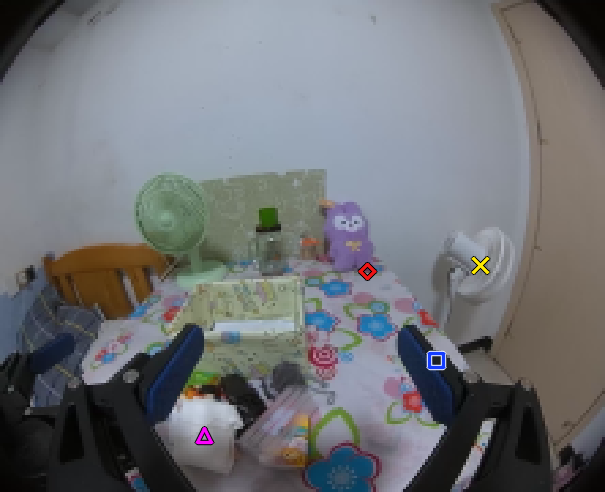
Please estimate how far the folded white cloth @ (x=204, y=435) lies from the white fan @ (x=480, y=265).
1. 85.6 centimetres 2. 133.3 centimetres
1
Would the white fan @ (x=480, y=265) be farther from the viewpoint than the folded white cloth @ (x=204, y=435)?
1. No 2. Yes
2
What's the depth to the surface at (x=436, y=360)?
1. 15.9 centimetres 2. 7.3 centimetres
2
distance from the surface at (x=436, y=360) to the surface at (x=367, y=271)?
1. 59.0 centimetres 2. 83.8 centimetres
1
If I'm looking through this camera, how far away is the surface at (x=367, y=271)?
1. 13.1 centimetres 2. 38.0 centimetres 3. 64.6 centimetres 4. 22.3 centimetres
3
